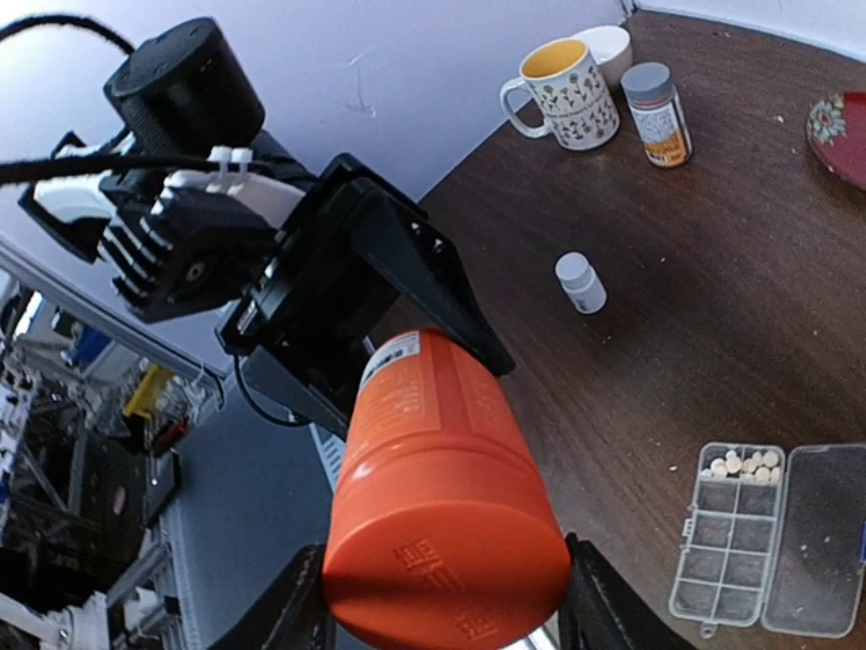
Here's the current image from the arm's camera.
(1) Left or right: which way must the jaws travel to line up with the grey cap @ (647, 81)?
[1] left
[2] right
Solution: 2
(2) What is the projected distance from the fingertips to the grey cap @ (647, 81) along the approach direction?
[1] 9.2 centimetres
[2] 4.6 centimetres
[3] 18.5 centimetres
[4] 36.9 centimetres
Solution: 4
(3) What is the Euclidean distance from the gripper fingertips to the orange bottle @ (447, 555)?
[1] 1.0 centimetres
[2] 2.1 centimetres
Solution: 2
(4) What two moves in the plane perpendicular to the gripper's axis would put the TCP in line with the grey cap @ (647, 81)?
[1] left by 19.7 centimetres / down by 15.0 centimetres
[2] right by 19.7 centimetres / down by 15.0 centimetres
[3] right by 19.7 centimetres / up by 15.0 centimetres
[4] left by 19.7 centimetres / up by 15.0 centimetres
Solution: 3
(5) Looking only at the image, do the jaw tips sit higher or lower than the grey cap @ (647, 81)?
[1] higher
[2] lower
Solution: 2
